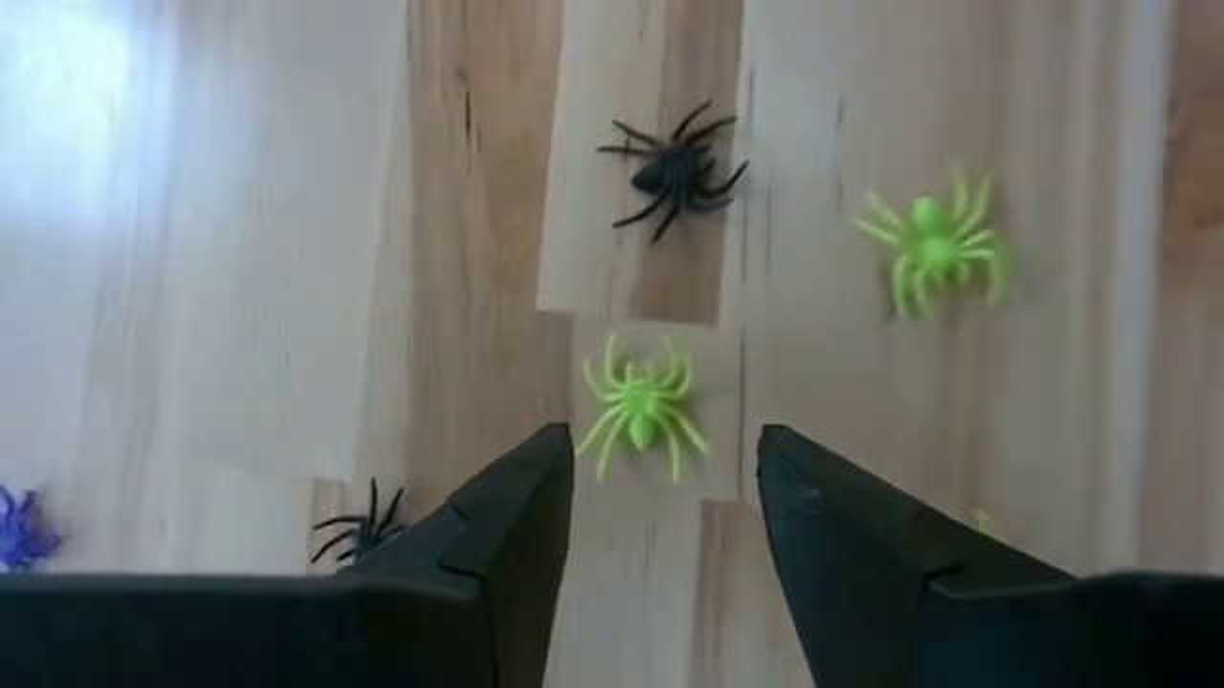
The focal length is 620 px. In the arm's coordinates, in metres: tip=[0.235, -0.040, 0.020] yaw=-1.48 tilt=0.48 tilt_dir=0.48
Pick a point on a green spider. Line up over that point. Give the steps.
Green spider: at (641, 406)
Going straight down, the gripper lands at: (688, 447)
Error right in the picture ≈ -0.010 m
Error up in the picture ≈ 0.009 m
Picture right, in the arm's axes = (cos(yaw), sin(yaw)) = (cos(-1.48), sin(-1.48)) = (0.091, -0.996)
Picture up, in the arm's axes = (-sin(yaw), cos(yaw)) = (0.996, 0.091)
Move = error right × picture right + error up × picture up = -0.010 × (0.091, -0.996) + 0.009 × (0.996, 0.091) = (0.008, 0.011) m
Goal = tip + move = (0.235, -0.040) + (0.008, 0.011) = (0.243, -0.029) m
Length of the move = √(0.008² + 0.011²) = 0.014 m
Already lined up (within 0.02 m)? 0.014 < 0.02, so yes
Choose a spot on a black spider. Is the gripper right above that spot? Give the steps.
Black spider: at (670, 176)
Going straight down, the gripper lands at: (688, 447)
Error right in the picture ≈ -0.003 m
Error up in the picture ≈ 0.060 m
Picture right, in the arm's axes = (cos(yaw), sin(yaw)) = (cos(-1.48), sin(-1.48)) = (0.091, -0.996)
Picture up, in the arm's axes = (-sin(yaw), cos(yaw)) = (0.996, 0.091)
Move = error right × picture right + error up × picture up = -0.003 × (0.091, -0.996) + 0.060 × (0.996, 0.091) = (0.059, 0.008) m
Goal = tip + move = (0.235, -0.040) + (0.059, 0.008) = (0.294, -0.032) m
Length of the move = √(0.059² + 0.008²) = 0.060 m
Lined up (within 0.02 m)? 0.060 ≥ 0.02, so no
